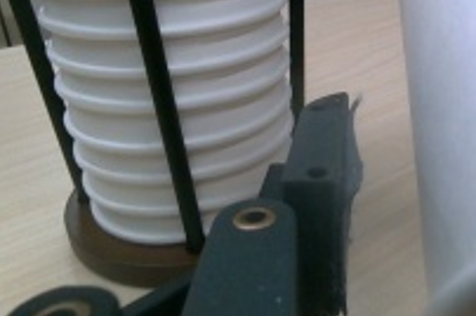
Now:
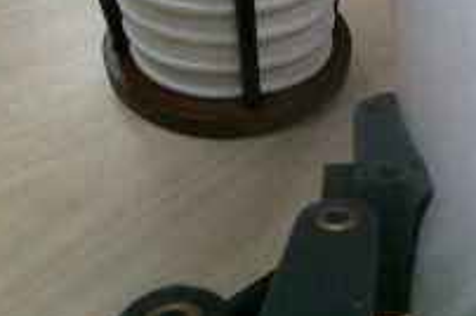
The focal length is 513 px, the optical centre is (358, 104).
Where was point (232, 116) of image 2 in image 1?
[174, 262]
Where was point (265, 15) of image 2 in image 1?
[201, 151]
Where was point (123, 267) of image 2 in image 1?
out of view
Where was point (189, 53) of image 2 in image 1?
[132, 195]
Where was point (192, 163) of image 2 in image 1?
out of view
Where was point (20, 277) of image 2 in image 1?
out of view
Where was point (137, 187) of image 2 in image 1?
out of view
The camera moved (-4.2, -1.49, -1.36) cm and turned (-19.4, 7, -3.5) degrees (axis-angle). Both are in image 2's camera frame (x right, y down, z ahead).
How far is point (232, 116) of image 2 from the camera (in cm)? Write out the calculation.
Match in image 1: (174, 262)
Lens distortion: small
Corrected for the turn = (174, 262) rotated by (19.4, -7, 3.5) degrees = (105, 73)
Disparity in x = 105 - 232 = -127 px
Pixels from centre = 105 - 358 = -253 px
Depth = (focal length * move right - pixels from centre * move ahead) / disparity = (513 * (-4.2) - (-253) * (-1.36)) / (-127) = (-2154.6 - 344.08) / (-127) = -2498.68 / (-127) = 19.7 cm
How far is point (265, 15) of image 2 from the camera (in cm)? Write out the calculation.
Match in image 1: (201, 151)
Lens distortion: small
Corrected for the turn = (201, 151) rotated by (19.4, -7, 3.5) degrees = (125, -40)
Disparity in x = 125 - 265 = -140 px
Pixels from centre = 125 - 358 = -233 px
Depth = (focal length * move right - pixels from centre * move ahead) / disparity = (513 * (-4.2) - (-233) * (-1.36)) / (-140) = (-2154.6 - 316.88) / (-140) = -2471.48 / (-140) = 17.7 cm
